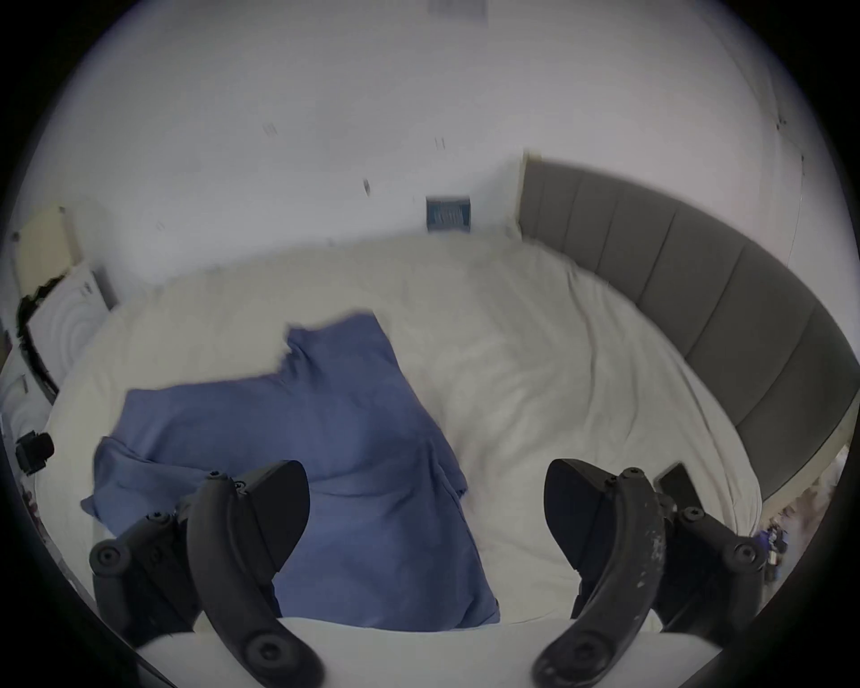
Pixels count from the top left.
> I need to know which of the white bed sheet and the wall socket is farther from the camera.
the wall socket
